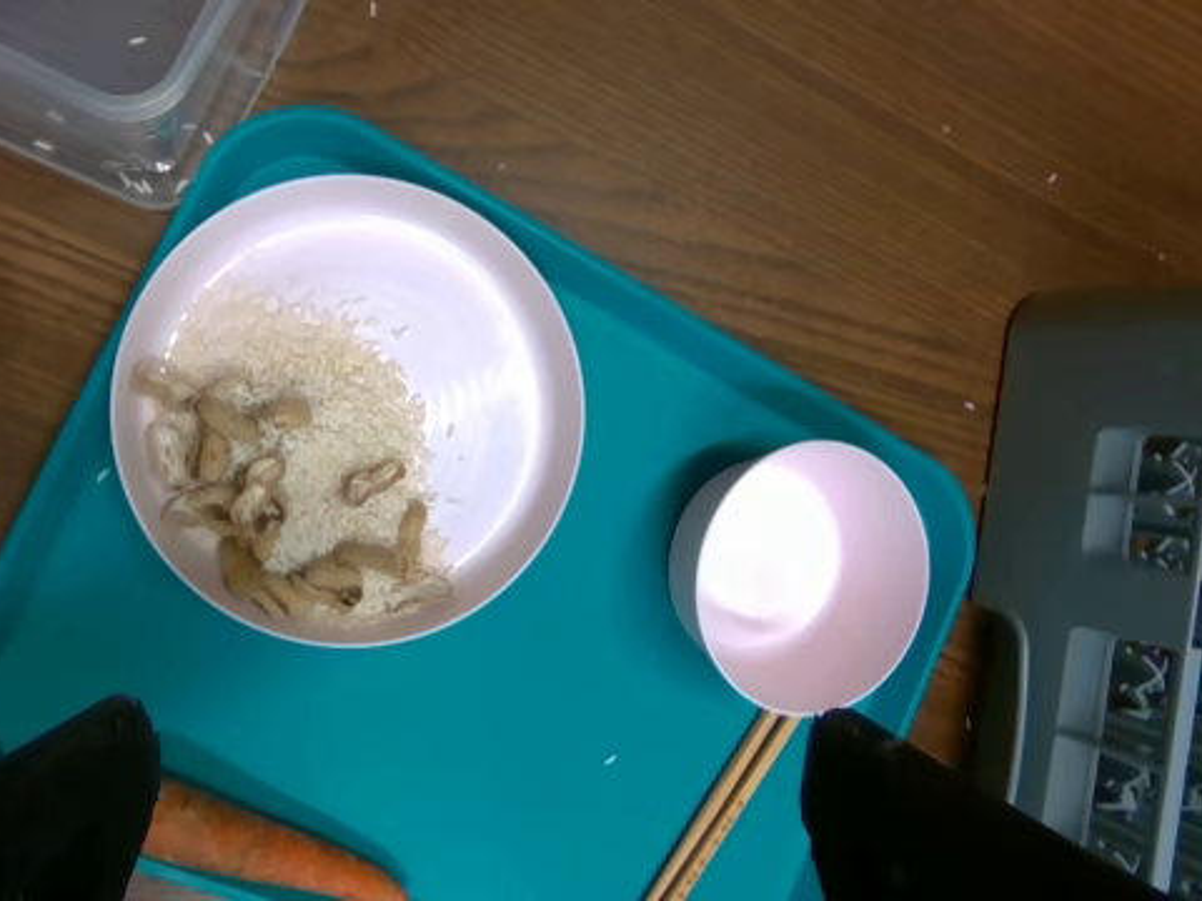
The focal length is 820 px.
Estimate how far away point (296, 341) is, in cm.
32.6
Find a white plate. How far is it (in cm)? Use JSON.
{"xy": [326, 239], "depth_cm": 32.7}
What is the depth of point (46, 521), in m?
0.303
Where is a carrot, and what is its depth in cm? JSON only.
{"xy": [211, 837], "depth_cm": 30.6}
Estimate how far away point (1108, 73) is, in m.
0.449
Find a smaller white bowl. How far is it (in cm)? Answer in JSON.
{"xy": [800, 554], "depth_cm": 39.7}
